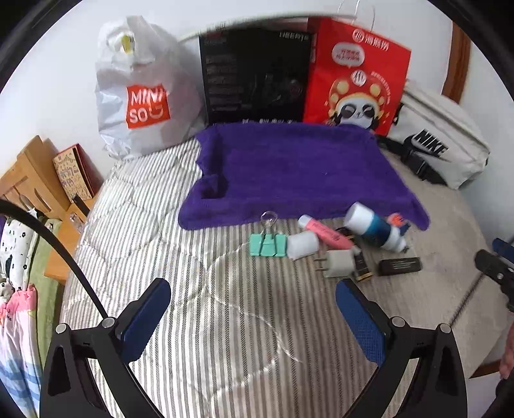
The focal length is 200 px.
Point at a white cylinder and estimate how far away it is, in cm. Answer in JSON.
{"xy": [302, 244], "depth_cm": 21.4}
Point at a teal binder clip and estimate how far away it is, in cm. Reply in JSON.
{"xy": [265, 244], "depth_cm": 23.0}
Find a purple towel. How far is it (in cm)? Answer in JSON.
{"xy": [293, 170], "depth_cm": 31.6}
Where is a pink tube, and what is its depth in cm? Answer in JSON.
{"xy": [331, 237], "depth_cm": 22.8}
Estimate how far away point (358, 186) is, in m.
0.299
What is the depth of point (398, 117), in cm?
33.6
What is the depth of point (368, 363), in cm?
14.9
